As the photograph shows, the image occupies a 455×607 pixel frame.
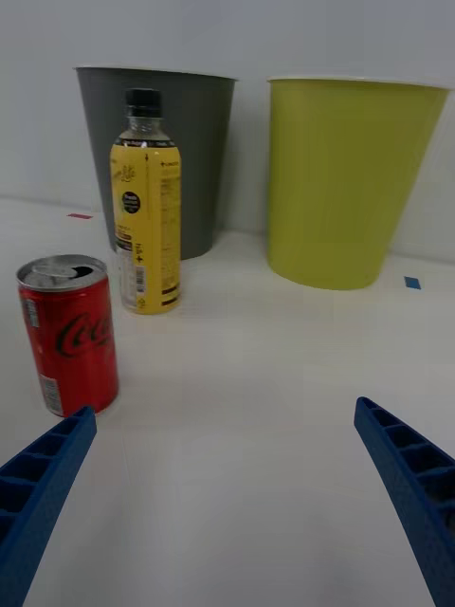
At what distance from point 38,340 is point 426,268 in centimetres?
53.9

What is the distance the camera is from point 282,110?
40.5cm

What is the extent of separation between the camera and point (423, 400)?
0.988 feet

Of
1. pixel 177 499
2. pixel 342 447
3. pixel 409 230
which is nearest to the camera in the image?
pixel 177 499

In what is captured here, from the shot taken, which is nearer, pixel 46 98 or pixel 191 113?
pixel 191 113

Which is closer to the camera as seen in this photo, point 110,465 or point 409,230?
point 110,465

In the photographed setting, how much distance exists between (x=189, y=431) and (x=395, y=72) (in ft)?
1.712

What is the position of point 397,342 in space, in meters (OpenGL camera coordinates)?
(0.173, -0.039, -0.374)

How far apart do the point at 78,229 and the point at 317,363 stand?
1.531ft

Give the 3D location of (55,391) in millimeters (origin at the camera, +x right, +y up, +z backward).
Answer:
(-112, -57, -243)

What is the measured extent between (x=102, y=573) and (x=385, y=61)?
609 millimetres

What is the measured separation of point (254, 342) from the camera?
1.174ft

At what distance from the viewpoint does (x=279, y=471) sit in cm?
23.4

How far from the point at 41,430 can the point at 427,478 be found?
237 mm

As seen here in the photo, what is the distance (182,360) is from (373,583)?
0.667ft

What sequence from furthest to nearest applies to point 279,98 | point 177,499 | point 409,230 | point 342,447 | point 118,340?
point 409,230, point 279,98, point 118,340, point 342,447, point 177,499

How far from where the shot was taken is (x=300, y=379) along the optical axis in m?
0.315

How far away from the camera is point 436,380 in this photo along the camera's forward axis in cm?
32.4

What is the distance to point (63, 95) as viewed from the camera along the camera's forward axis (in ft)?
2.065

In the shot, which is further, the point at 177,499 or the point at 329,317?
the point at 329,317

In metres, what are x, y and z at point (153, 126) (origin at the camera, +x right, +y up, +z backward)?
(-0.063, 0.154, -0.320)

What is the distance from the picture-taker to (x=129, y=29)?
0.554 m

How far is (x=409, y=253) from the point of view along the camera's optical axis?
1.968 feet
